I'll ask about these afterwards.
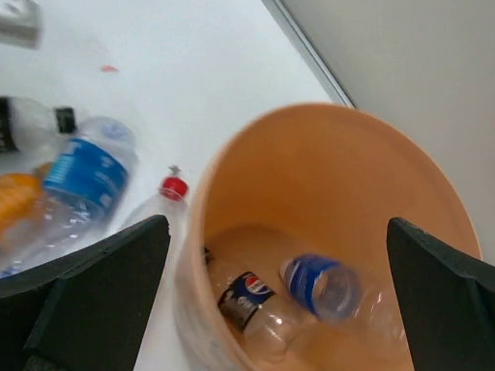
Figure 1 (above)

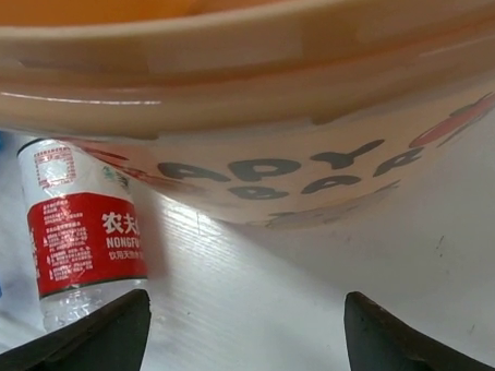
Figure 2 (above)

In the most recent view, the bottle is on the left.
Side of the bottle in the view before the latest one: right.
